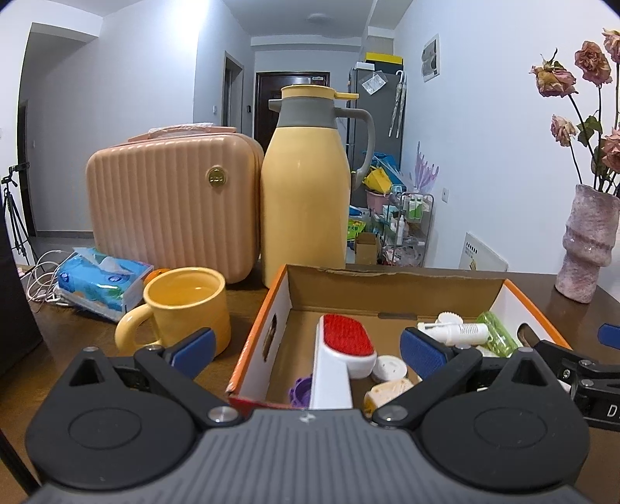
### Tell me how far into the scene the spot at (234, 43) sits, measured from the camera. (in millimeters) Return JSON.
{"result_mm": 2887}

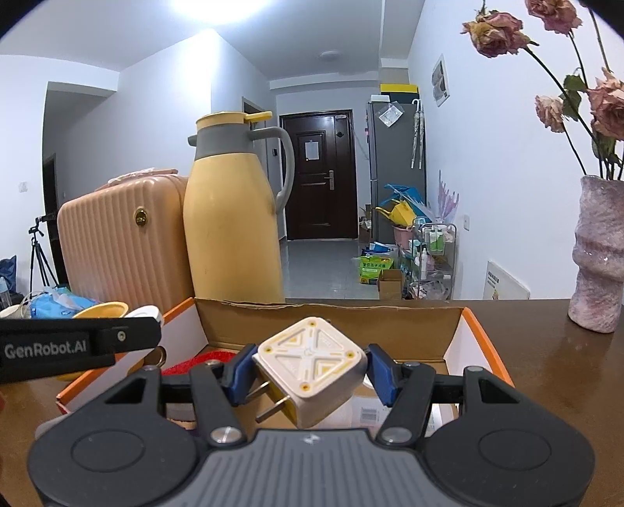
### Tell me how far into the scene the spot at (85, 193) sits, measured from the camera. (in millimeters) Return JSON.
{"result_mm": 2731}

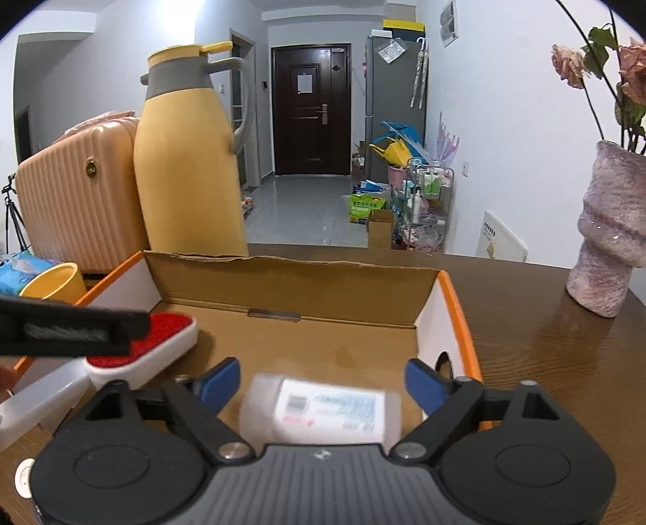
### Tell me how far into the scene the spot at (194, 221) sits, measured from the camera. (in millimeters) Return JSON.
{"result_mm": 334}

